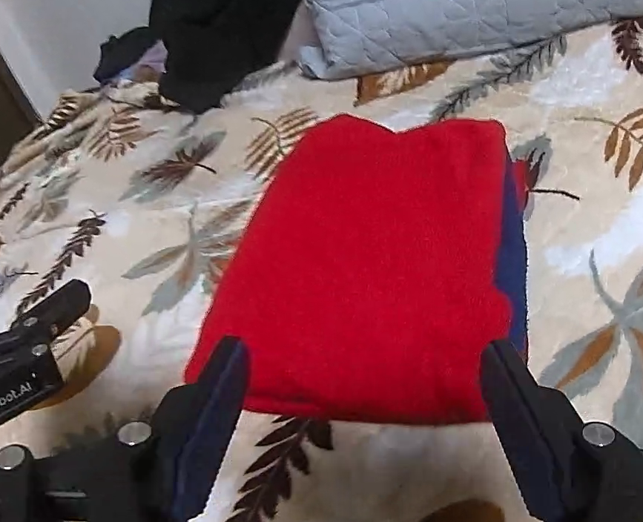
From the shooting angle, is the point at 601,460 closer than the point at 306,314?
Yes

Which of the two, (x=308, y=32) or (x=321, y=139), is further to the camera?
(x=308, y=32)

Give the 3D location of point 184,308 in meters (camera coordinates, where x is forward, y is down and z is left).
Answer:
(0.379, 0.042, 0.118)

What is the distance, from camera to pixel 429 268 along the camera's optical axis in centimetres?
25.2

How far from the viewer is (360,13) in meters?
0.48

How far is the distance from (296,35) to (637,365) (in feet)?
2.17

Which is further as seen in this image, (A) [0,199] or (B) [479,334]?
(A) [0,199]

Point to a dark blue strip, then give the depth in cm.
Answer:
(512, 248), 25.0 cm

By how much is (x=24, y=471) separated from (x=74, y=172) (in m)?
0.72

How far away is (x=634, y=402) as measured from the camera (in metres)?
0.19

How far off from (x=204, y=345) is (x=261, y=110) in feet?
1.32

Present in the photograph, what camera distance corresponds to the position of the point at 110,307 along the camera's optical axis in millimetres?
408

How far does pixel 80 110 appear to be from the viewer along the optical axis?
863mm

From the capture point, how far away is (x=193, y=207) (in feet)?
1.57

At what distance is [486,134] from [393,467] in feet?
0.78

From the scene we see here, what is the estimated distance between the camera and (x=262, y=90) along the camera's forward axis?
60.1cm

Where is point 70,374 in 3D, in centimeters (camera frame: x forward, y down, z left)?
(35.8, 10.5, 22.7)

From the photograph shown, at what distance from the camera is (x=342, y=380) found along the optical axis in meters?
0.23
